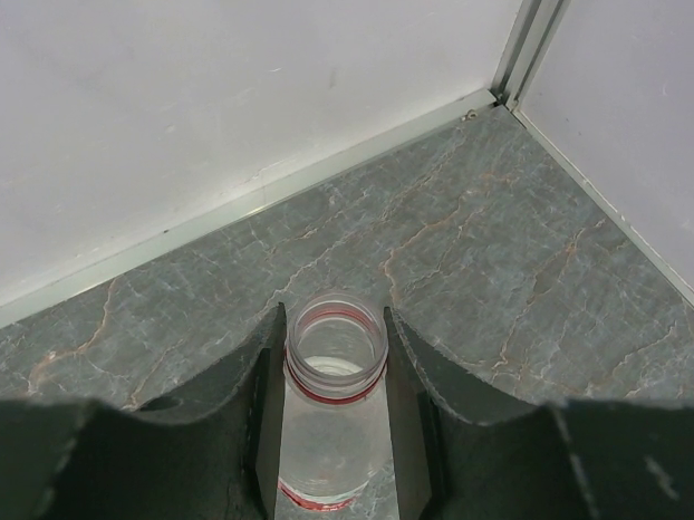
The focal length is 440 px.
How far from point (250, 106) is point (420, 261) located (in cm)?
19.1

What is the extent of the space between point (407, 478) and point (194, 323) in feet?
0.98

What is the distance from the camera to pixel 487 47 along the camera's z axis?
0.44 m

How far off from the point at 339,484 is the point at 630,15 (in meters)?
0.41

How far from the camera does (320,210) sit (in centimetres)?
40.6

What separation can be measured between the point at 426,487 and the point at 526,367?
0.989 ft

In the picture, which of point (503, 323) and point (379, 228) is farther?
point (379, 228)

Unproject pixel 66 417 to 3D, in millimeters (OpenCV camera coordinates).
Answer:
(-22, 12, 33)

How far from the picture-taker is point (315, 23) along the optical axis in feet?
1.03

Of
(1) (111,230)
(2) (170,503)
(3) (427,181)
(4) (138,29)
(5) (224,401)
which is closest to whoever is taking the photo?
(2) (170,503)

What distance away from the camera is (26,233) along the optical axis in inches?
13.12

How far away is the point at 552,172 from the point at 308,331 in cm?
37.2

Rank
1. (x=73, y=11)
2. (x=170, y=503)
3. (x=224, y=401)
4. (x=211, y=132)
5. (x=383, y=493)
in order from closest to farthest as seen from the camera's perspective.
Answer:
(x=170, y=503) → (x=224, y=401) → (x=73, y=11) → (x=383, y=493) → (x=211, y=132)

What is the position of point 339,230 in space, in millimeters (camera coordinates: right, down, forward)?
(-7, -27, 397)

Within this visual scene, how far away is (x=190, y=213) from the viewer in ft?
1.33

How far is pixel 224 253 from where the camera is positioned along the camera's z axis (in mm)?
386

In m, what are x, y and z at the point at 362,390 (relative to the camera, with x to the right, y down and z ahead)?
(0.005, 0.040, 0.134)

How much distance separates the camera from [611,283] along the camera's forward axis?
375 millimetres

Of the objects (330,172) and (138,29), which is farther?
(330,172)

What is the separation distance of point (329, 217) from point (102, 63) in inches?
8.29

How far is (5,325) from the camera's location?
1.172ft

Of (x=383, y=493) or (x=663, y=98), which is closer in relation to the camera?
(x=383, y=493)

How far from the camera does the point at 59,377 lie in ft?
1.11
